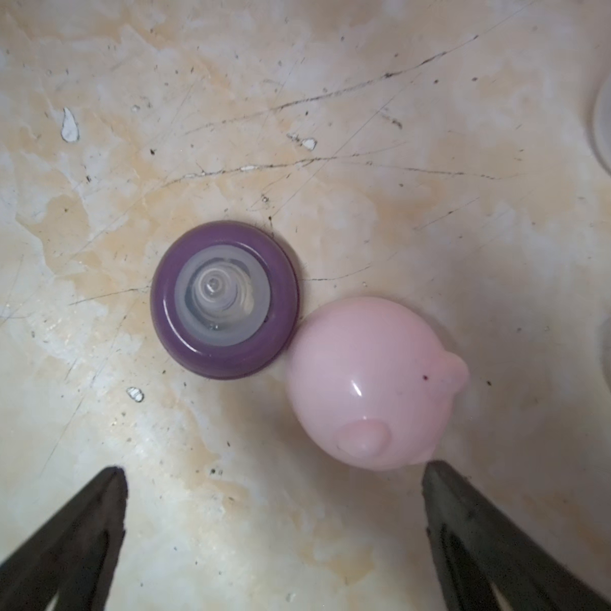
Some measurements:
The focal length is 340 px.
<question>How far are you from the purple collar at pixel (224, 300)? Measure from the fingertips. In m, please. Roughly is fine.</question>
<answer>Roughly 0.07 m.</answer>
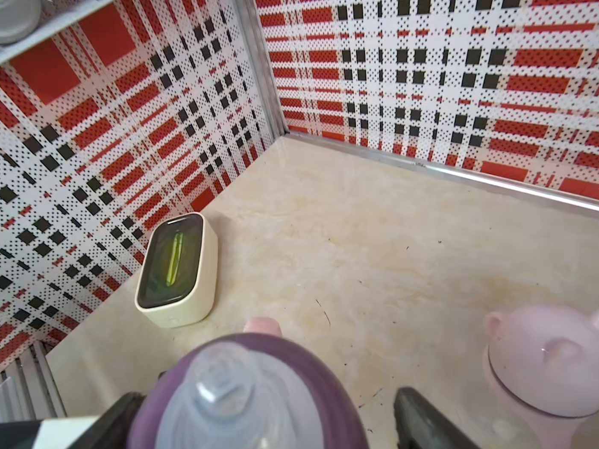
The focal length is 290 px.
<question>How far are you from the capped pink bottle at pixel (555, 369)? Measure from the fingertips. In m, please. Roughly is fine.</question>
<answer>Roughly 0.21 m.</answer>
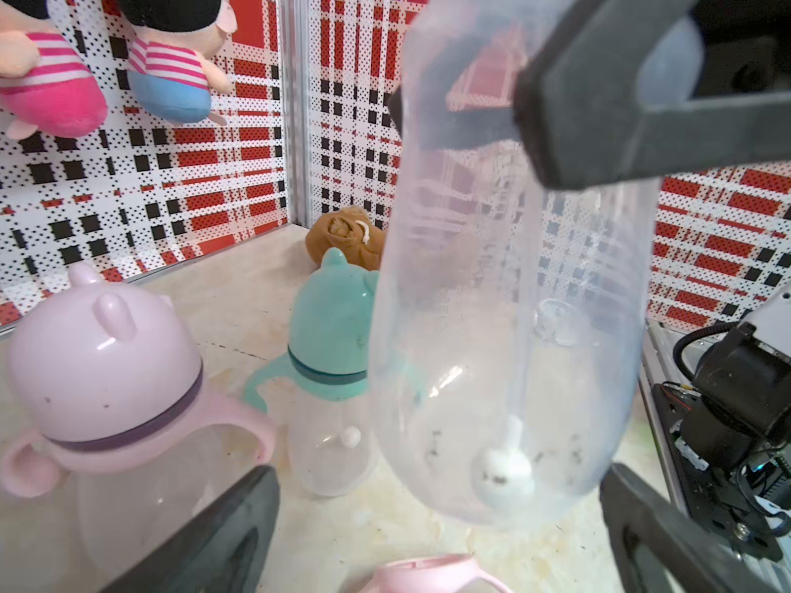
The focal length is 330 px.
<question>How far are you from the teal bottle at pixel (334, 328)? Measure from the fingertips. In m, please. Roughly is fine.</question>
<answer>Roughly 0.13 m.</answer>
